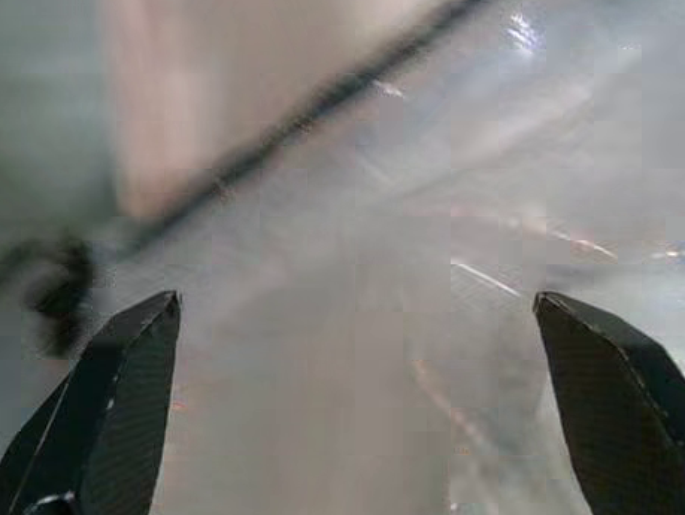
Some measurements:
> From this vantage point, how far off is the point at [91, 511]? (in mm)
69 mm
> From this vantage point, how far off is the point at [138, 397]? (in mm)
87 mm
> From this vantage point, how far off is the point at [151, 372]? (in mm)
95 mm
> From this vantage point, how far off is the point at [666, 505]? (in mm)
78 mm
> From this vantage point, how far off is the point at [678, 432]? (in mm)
76 mm
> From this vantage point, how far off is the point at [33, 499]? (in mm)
65 mm
